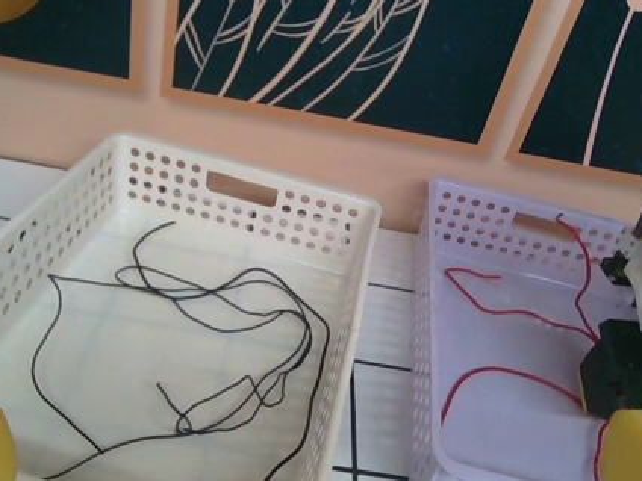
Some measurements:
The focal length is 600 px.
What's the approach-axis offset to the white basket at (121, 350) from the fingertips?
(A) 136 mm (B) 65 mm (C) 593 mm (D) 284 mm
(D)
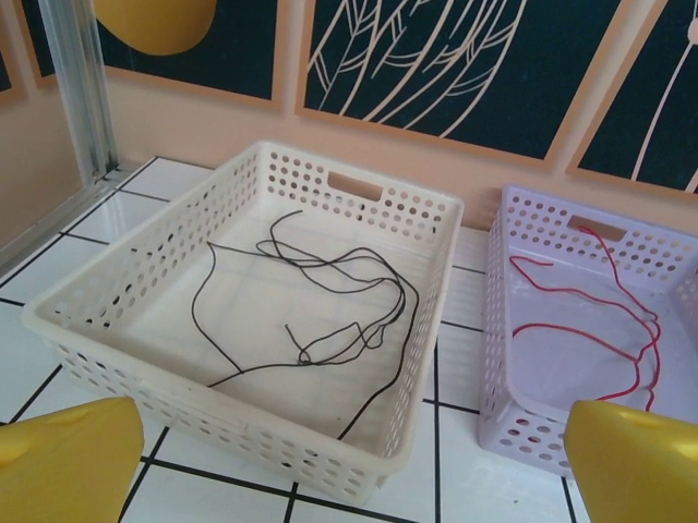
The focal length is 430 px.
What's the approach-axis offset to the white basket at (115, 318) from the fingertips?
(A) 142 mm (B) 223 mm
(B)
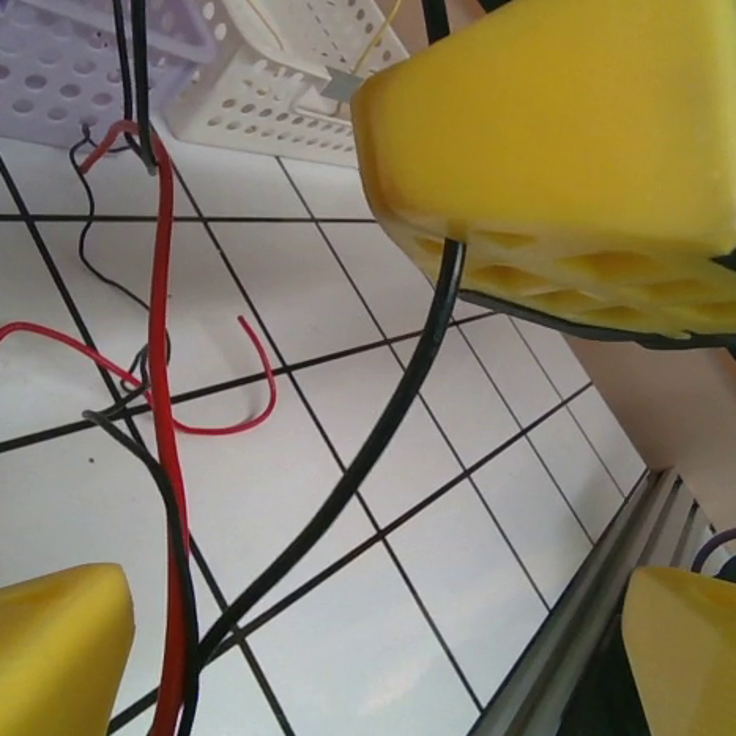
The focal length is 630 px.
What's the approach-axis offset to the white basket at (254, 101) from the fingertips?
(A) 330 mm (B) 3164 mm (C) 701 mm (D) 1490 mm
(A)
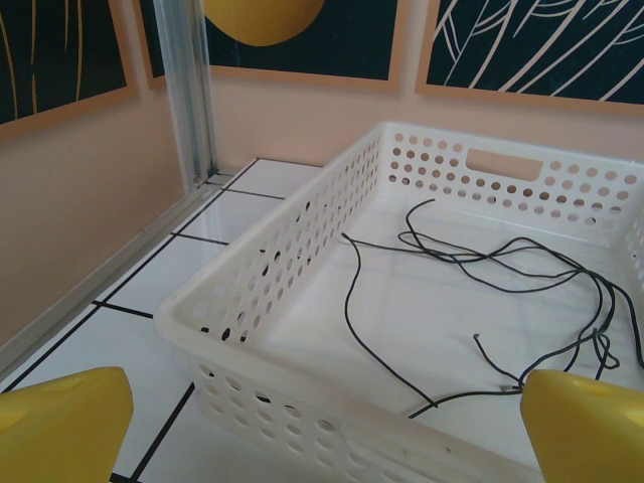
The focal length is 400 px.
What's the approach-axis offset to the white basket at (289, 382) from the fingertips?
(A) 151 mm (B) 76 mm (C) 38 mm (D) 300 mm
(C)
